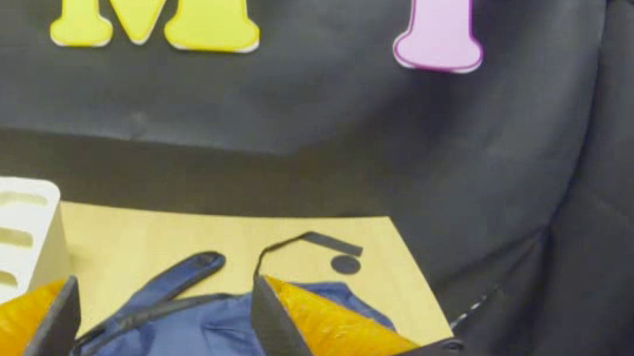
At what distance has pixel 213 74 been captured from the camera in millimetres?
601

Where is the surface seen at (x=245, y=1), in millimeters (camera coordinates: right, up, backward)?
(-92, 310, -543)

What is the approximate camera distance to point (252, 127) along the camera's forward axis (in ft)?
2.157

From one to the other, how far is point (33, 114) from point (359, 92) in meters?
0.615

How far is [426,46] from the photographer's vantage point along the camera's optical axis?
0.603 m

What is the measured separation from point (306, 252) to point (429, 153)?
309 mm

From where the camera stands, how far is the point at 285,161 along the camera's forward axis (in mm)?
703

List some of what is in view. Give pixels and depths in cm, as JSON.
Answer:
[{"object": "wooden table", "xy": [144, 232], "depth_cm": 66.7}]

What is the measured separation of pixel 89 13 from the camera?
20.23 inches

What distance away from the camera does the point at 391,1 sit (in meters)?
0.561

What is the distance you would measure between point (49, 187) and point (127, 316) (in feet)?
0.748

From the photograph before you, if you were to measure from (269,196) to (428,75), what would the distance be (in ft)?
1.276

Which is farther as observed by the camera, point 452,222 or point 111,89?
point 452,222

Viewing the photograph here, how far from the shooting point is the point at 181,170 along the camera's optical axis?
2.265 feet

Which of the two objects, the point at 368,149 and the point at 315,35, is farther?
the point at 368,149

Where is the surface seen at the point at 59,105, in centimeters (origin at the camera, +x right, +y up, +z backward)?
(-46.8, 15.6, -59.0)

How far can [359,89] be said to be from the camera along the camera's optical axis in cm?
64.0
